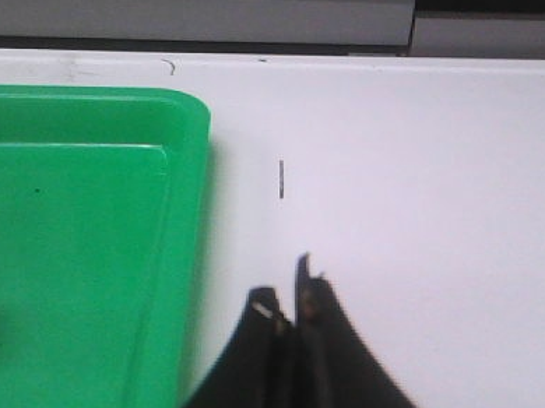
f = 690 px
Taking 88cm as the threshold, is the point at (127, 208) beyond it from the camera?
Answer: No
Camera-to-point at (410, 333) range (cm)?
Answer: 31.3cm
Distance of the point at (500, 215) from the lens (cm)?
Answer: 38.1cm
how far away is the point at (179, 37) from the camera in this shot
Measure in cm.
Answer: 53.8cm
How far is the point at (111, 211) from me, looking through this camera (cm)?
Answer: 37.1cm
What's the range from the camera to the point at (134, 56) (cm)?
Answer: 52.6cm
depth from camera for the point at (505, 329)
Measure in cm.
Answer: 31.5cm
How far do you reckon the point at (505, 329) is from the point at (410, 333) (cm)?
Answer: 4.3cm
